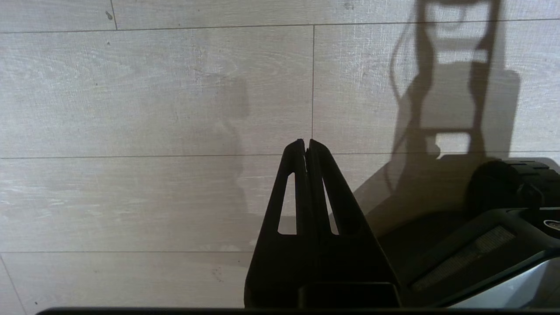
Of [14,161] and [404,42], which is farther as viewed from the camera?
[14,161]

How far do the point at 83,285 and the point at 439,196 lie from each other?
2.371ft

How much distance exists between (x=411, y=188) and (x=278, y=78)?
293mm

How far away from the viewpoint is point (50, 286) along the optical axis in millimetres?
587

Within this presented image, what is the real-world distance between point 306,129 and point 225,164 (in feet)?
0.489

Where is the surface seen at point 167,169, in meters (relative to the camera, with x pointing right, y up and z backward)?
(-0.197, -0.017, -0.486)

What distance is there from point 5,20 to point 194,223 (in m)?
0.414

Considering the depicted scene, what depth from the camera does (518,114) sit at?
441 mm

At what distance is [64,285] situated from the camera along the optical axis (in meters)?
0.584

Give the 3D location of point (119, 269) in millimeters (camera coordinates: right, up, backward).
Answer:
(-329, -222, -566)

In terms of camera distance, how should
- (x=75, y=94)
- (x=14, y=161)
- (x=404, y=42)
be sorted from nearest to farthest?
1. (x=404, y=42)
2. (x=75, y=94)
3. (x=14, y=161)

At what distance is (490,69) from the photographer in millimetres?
418

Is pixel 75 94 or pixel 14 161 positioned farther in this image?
pixel 14 161

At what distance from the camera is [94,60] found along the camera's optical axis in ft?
1.391

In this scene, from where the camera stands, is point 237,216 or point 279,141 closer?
point 279,141

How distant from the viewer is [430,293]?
0.298 m

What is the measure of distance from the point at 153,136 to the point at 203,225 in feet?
0.601

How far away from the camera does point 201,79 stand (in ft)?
1.414

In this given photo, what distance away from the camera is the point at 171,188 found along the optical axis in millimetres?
498

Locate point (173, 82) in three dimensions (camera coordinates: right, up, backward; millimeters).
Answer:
(-166, 117, -433)

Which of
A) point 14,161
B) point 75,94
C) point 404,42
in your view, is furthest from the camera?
point 14,161

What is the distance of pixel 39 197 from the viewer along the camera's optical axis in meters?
0.512

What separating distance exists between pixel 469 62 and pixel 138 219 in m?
0.607
